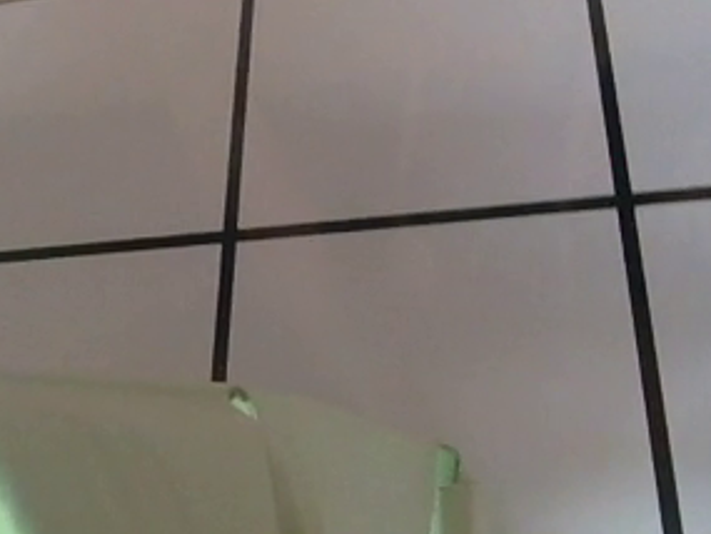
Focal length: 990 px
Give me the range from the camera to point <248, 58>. 287 millimeters
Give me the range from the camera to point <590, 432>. 219 millimeters
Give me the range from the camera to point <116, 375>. 246 millimeters
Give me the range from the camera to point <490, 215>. 248 millimeters
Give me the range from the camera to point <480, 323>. 235 millimeters
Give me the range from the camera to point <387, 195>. 256 millimeters
